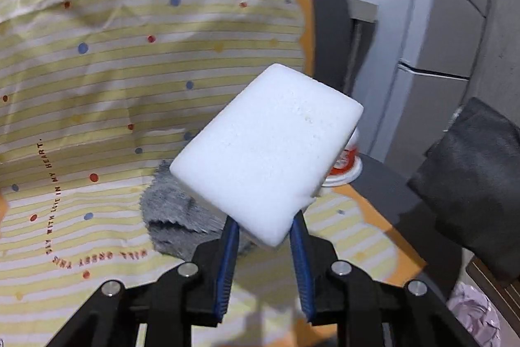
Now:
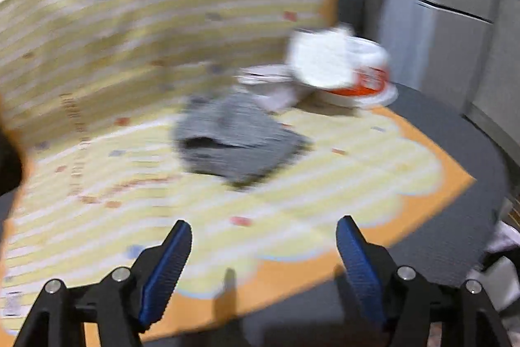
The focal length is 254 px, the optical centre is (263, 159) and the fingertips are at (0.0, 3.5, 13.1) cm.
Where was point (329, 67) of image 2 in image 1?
[298, 147]
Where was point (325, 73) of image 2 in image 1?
[293, 154]
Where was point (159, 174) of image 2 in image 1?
[129, 248]
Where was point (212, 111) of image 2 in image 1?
[178, 190]
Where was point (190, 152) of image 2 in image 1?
[155, 234]
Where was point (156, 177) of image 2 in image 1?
[126, 251]
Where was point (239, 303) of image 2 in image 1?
out of view
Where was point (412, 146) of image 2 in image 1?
[371, 232]
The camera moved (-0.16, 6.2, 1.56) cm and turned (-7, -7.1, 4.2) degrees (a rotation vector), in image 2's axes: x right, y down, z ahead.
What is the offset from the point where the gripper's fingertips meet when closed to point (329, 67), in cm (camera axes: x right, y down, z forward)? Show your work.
Match in image 1: (298, 147)
Lens distortion: too large to triangulate
Estimated depth ≈ 31.3 cm
Right of the camera ≈ 8.9 cm
Down from the camera ≈ -12.3 cm
From the fingertips = (right, down, depth) - fingertips = (8.9, -12.3, 31.3) - (0.0, 3.5, 13.1) = (8.9, -15.8, 18.2) cm
Between the fingers? no
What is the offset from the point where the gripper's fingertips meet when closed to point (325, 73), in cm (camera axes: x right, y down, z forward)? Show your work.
Match in image 1: (293, 154)
Lens distortion: too large to triangulate
Estimated depth ≈ 31.0 cm
Right of the camera ≈ 8.2 cm
Down from the camera ≈ -11.2 cm
From the fingertips = (right, down, depth) - fingertips = (8.2, -11.2, 31.0) - (0.0, 3.5, 13.1) = (8.2, -14.7, 17.9) cm
Between the fingers? no
